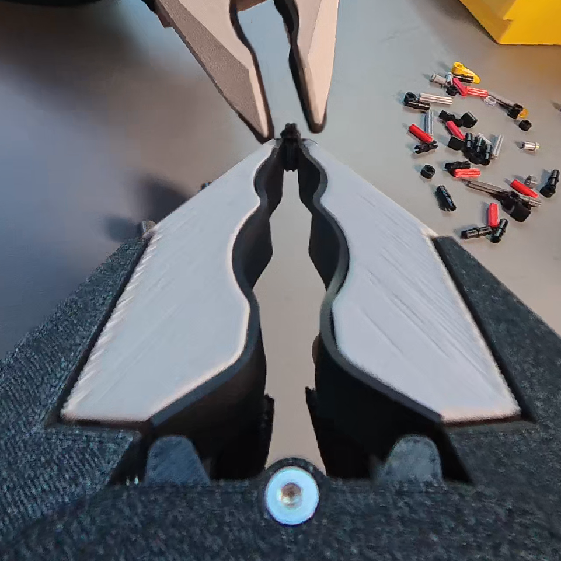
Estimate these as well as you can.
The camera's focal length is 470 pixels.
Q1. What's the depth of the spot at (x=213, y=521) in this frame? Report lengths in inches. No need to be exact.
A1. Approx. 2 in

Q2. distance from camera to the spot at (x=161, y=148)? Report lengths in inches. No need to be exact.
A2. Approx. 9 in

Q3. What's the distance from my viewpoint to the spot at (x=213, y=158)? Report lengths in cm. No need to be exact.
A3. Approx. 24 cm

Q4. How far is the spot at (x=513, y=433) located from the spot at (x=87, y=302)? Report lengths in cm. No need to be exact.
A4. Approx. 7 cm

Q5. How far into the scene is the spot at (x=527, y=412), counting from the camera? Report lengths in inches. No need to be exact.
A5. Approx. 3 in

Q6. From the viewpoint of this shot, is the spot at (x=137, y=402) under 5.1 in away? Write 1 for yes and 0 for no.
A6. 1

